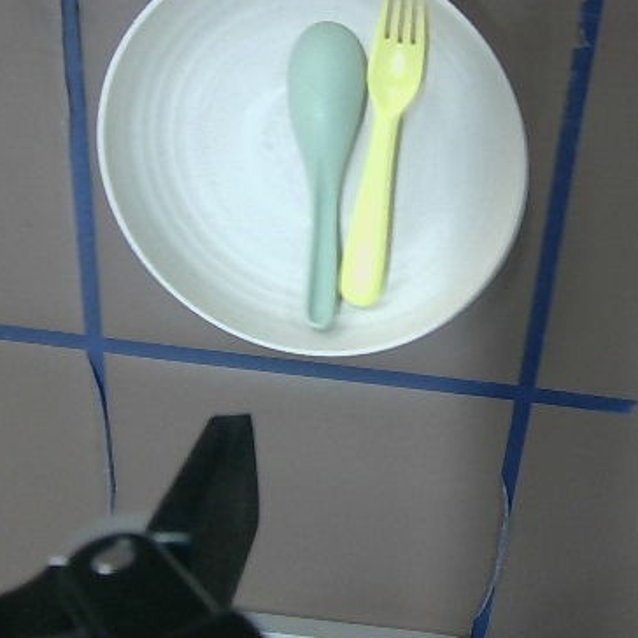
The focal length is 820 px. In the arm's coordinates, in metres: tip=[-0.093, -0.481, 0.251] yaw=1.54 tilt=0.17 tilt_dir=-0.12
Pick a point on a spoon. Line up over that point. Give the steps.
Spoon: pixel (326, 58)
Going straight down, the gripper lands at: (482, 118)
Offset right in the image ≈ -0.070 m
Offset up in the image ≈ 0.031 m
Image right, in the arm's axes = (cos(yaw), sin(yaw)) = (cos(1.54), sin(1.54)) = (0.031, 1.000)
Image up, in the arm's axes = (-sin(yaw), cos(yaw)) = (-1.000, 0.031)
Move = offset right * image right + offset up * image up = -0.070 * (0.031, 1.000) + 0.031 * (-1.000, 0.031) = (-0.033, -0.069) m
Goal = tip + move = (-0.093, -0.481) + (-0.033, -0.069) = (-0.126, -0.550) m
Distance to move = sqrt((-0.033)^2 + (-0.069)^2) = 0.076 m
Lined up before the move (within 0.02 m)? 0.076 >= 0.02, so no
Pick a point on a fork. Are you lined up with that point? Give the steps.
Fork: pixel (396, 62)
Going straight down, the gripper lands at: (482, 118)
Offset right in the image ≈ -0.038 m
Offset up in the image ≈ 0.029 m
Image right, in the arm's axes = (cos(yaw), sin(yaw)) = (cos(1.54), sin(1.54)) = (0.031, 1.000)
Image up, in the arm's axes = (-sin(yaw), cos(yaw)) = (-1.000, 0.031)
Move = offset right * image right + offset up * image up = -0.038 * (0.031, 1.000) + 0.029 * (-1.000, 0.031) = (-0.030, -0.037) m
Goal = tip + move = (-0.093, -0.481) + (-0.030, -0.037) = (-0.123, -0.518) m
Distance to move = sqrt((-0.030)^2 + (-0.037)^2) = 0.048 m
Lined up (within 0.02 m)? 0.048 >= 0.02, so no
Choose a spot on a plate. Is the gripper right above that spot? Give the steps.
Plate: pixel (205, 188)
Going straight down, the gripper lands at: (482, 118)
Offset right in the image ≈ -0.136 m
Offset up in the image ≈ -0.032 m
Image right, in the arm's axes = (cos(yaw), sin(yaw)) = (cos(1.54), sin(1.54)) = (0.031, 1.000)
Image up, in the arm's axes = (-sin(yaw), cos(yaw)) = (-1.000, 0.031)
Move = offset right * image right + offset up * image up = -0.136 * (0.031, 1.000) + (-0.032) * (-1.000, 0.031) = (0.028, -0.137) m
Goal = tip + move = (-0.093, -0.481) + (0.028, -0.137) = (-0.065, -0.618) m
Distance to move = sqrt(0.028^2 + (-0.137)^2) = 0.140 m
Lined up (within 0.02 m)? 0.140 >= 0.02, so no
